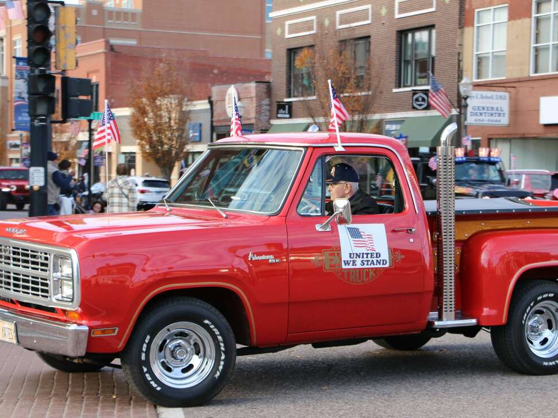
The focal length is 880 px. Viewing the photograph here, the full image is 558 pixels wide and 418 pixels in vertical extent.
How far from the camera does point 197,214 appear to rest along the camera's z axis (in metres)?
7.00

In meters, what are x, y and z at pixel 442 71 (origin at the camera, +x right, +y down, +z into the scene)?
(6.18, -5.20, 33.12)

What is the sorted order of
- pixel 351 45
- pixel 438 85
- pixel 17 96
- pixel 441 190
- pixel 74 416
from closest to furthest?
pixel 74 416
pixel 441 190
pixel 17 96
pixel 438 85
pixel 351 45

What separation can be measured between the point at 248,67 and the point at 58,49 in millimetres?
48442

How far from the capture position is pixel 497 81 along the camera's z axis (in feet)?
103

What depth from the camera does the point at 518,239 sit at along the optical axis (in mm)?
7293

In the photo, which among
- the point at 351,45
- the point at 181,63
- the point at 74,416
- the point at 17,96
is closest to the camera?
the point at 74,416

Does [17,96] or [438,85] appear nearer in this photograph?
[17,96]

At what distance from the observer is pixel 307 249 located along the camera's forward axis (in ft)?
21.3

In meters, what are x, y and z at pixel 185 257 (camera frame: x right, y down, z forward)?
(-0.64, 0.34, 6.04)

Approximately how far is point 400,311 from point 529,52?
25.4 m

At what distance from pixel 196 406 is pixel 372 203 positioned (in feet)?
6.97

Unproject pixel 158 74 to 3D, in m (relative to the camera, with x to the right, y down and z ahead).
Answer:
(-5.78, -6.45, 42.08)

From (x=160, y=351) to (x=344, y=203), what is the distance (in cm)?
168

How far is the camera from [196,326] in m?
6.19

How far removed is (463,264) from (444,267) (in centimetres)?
35

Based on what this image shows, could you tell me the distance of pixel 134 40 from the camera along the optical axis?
66.5 m

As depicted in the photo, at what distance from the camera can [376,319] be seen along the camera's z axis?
270 inches

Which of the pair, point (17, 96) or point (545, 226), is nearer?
point (545, 226)

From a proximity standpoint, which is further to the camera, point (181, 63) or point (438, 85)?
point (181, 63)

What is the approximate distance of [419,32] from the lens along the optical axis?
34.3 m

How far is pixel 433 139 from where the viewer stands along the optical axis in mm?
32288

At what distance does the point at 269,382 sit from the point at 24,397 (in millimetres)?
1932
